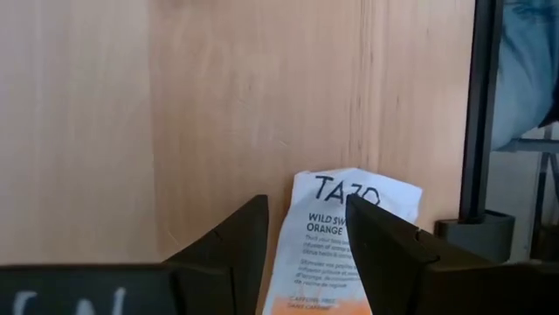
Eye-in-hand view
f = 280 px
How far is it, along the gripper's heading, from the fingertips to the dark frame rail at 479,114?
About 4.0 cm
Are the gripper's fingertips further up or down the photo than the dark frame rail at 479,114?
Down
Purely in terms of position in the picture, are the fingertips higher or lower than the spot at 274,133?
Lower
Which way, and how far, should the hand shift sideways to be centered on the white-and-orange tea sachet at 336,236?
Right by 1.1 cm
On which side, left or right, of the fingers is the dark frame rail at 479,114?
Right
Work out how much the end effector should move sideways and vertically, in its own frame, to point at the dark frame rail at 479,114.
Right by 8.7 cm; up by 3.0 cm
